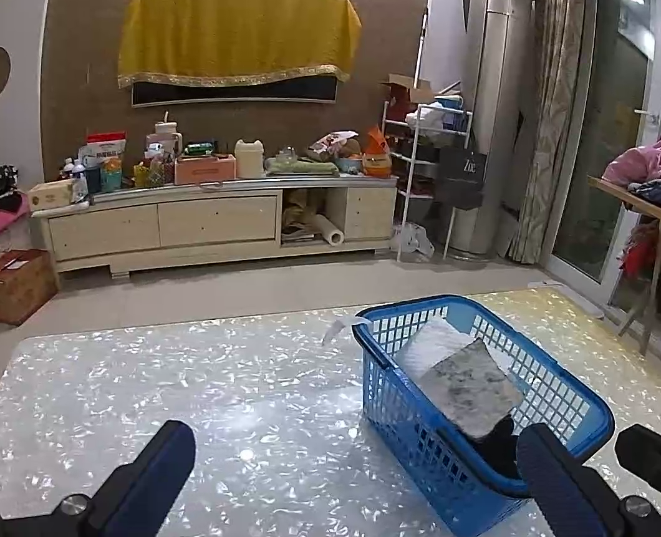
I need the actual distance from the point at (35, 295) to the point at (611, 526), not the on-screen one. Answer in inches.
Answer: 74.0 inches
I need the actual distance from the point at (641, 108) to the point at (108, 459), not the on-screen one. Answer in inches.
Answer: 101.1 inches
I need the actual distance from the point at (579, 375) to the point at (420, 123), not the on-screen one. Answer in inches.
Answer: 58.7 inches
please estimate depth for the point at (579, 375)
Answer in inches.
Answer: 21.2 inches
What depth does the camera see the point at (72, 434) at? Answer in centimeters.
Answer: 36.5 centimeters
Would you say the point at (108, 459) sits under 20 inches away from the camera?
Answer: yep
